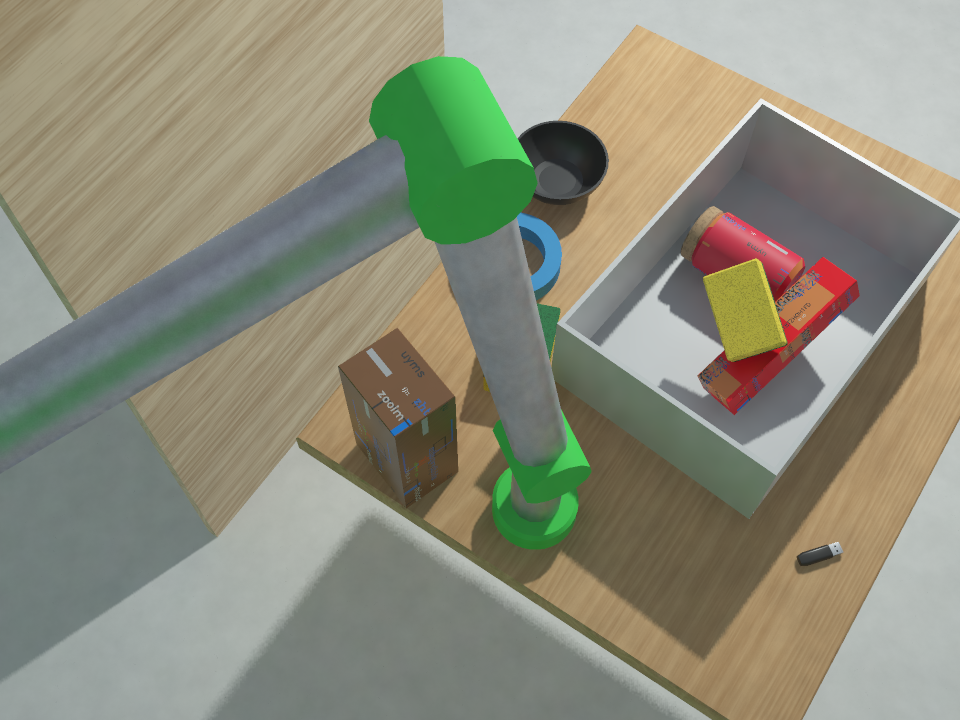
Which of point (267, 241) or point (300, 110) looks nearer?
point (267, 241)

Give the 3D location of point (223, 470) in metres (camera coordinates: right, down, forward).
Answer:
(-0.436, 0.188, 1.895)

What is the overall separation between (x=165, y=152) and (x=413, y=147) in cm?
81.8

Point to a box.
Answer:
(799, 328)

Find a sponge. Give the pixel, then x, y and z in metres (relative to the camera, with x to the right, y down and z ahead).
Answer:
(745,310), at (0.274, -0.051, 1.150)

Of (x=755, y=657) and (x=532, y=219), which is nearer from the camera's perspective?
(x=755, y=657)

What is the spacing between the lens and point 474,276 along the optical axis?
664 mm

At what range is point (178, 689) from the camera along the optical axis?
1895 mm

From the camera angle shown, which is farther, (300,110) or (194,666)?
(194,666)

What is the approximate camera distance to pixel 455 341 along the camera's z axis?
1253 mm

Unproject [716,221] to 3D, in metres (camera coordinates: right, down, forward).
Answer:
(0.263, -0.154, 1.240)

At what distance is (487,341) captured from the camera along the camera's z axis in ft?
2.462

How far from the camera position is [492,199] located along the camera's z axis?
0.578m

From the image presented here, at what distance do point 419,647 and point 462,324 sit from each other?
2.820ft

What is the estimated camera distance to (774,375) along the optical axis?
1186mm

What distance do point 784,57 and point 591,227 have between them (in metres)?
1.462

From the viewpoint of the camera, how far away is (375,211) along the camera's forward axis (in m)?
0.572

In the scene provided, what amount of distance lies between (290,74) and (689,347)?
2.057 feet

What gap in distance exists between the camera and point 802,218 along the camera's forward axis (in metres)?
1.329
